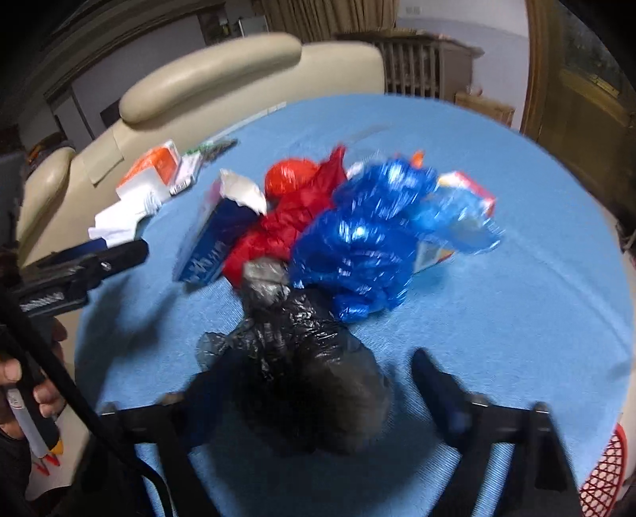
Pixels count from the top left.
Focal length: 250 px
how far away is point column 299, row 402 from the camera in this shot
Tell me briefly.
Close to 9.8cm.
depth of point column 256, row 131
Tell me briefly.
It's roughly 41.4cm from the lens.
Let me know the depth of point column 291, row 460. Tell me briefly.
10.8cm.
